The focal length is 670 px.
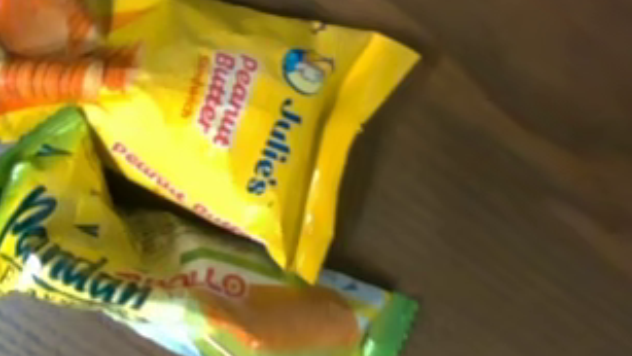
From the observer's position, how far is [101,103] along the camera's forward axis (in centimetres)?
15.1

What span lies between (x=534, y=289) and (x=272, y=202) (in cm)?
8.8

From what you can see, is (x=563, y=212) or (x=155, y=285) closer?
(x=155, y=285)

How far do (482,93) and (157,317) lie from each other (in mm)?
106

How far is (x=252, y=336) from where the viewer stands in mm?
164

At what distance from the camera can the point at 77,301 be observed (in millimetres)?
154

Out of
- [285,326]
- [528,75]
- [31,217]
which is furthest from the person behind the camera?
[528,75]

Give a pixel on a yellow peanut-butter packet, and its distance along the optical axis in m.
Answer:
(157, 64), 0.152 m

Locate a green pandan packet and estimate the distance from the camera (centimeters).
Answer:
(196, 299), 16.1 centimeters

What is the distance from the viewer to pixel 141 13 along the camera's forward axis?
16.0 centimetres

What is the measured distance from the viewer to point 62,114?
0.501 feet

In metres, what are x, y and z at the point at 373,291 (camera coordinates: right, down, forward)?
(0.015, 0.032, 0.192)

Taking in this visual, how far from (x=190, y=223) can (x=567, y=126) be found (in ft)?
0.348

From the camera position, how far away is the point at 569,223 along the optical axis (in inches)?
8.00

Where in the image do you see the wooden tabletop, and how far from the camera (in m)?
[608, 83], 0.197 m

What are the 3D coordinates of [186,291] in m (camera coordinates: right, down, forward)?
(-0.032, 0.028, 0.161)

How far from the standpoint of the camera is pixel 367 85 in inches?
6.82

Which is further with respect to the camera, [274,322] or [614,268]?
[614,268]

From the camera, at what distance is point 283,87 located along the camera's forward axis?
0.161 metres

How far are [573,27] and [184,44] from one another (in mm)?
105
